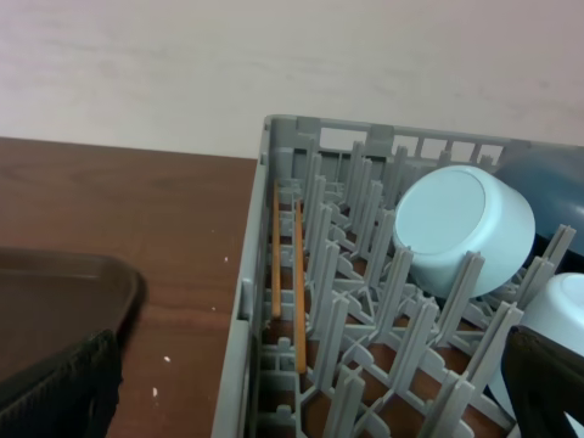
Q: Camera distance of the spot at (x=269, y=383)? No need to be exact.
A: approx. 266 millimetres
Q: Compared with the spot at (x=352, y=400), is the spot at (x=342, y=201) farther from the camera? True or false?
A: true
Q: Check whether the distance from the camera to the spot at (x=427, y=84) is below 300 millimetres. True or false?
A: false
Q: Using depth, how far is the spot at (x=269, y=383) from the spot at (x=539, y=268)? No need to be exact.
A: approx. 214 millimetres
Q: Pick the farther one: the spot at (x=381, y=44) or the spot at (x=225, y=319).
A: the spot at (x=381, y=44)
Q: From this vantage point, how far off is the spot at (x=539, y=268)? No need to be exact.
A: approx. 287 millimetres
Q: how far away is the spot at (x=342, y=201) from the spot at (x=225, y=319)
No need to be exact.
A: approx. 233 millimetres
